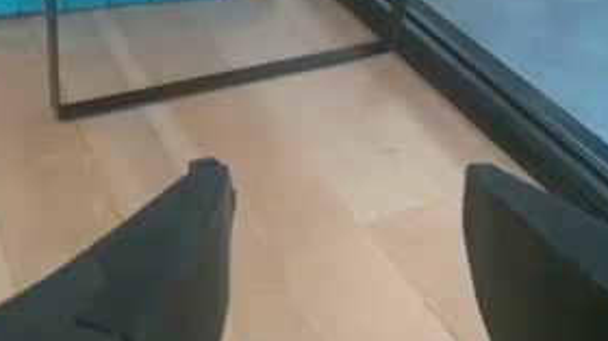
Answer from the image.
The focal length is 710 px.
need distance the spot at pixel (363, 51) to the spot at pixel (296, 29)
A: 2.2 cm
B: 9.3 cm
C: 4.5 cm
C
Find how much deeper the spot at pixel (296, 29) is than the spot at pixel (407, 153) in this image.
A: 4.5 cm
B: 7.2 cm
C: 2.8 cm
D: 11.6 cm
B
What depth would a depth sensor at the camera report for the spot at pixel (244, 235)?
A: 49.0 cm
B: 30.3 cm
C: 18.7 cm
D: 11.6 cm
B
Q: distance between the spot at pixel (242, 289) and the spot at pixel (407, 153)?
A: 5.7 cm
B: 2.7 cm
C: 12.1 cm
C
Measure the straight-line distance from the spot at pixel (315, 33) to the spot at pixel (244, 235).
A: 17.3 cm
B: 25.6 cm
A
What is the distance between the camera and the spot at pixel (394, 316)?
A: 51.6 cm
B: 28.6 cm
B
